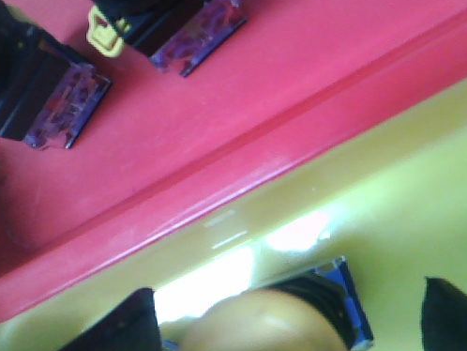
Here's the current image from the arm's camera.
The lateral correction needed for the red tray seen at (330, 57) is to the right.
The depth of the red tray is 168 mm.
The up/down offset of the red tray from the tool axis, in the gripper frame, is 58 mm up.
